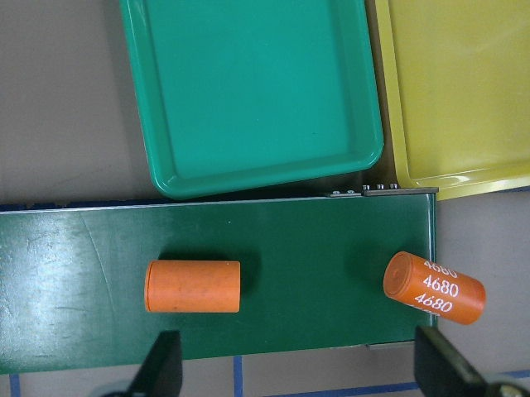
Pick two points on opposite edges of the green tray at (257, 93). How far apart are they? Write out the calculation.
True span ≈ 25.1 cm
Edge pixels: (137, 101), (373, 66)
Apparent span = sqrt((373 - 137)^2 + (101 - 66)^2) = 239 px
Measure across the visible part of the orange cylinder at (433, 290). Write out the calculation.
True span ≈ 4.4 cm
Edge pixels: (426, 311), (443, 266)
Apparent span = sqrt((443 - 426)^2 + (311 - 266)^2) = 48 px
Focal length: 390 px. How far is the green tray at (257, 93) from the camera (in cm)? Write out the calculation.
Distance = focal length * true span / apparent span = 390 * 25.1 / 239 = 41.0 cm
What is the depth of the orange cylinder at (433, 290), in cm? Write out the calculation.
Distance = focal length * true span / apparent span = 390 * 4.4 / 48 = 35.8 cm
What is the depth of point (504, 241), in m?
0.470
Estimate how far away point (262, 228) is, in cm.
37.1
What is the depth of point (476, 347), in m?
0.477
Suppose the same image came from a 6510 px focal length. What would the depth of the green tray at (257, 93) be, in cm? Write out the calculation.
Distance = focal length * true span / apparent span = 6510 * 25.1 / 239 = 683.7 cm
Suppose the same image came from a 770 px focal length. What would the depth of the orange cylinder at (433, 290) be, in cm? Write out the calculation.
Distance = focal length * true span / apparent span = 770 * 4.4 / 48 = 70.6 cm
